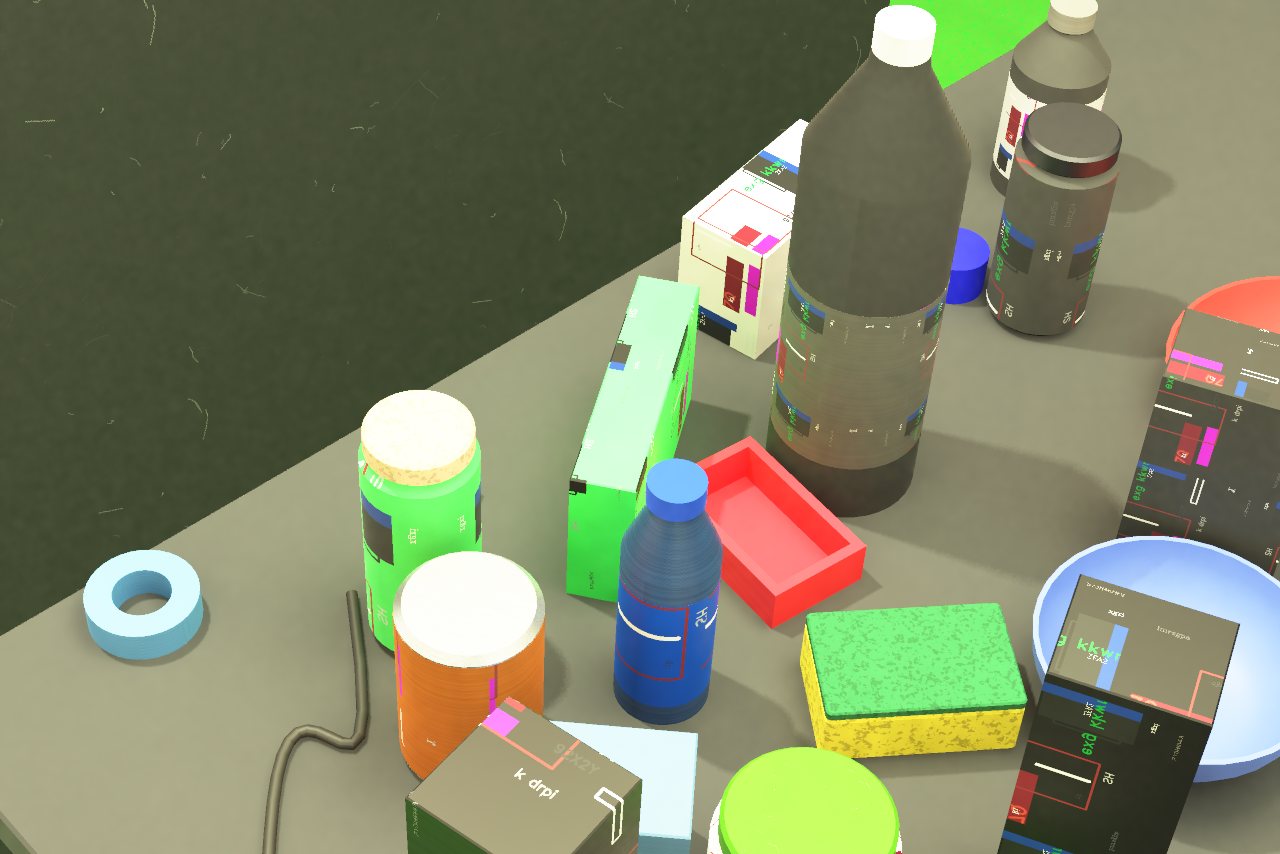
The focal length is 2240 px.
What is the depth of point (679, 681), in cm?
115.5
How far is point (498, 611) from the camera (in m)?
1.086
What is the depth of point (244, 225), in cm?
162.1
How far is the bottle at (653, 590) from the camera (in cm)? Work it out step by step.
Physical span ≈ 5.1 cm
Opposite edges: (618, 588), (718, 595)
Span in pixels = sqrt((718 - 618)^2 + (595 - 588)^2) = 100 px
Depth = focal length * physical span / span in pixels = 2240 * 5.1 / 100 = 114.2 cm
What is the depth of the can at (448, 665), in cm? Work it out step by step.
Physical span ≈ 7.1 cm
Opposite edges: (396, 668), (543, 660)
Span in pixels = sqrt((543 - 396)^2 + (668 - 660)^2) = 147 px
Depth = focal length * physical span / span in pixels = 2240 * 7.1 / 147 = 108.2 cm
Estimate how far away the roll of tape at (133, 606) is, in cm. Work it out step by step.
Physical span ≈ 6.0 cm
Opposite edges: (86, 614), (200, 595)
Span in pixels = sqrt((200 - 86)^2 + (614 - 595)^2) = 116 px
Depth = focal length * physical span / span in pixels = 2240 * 6.0 / 116 = 115.9 cm
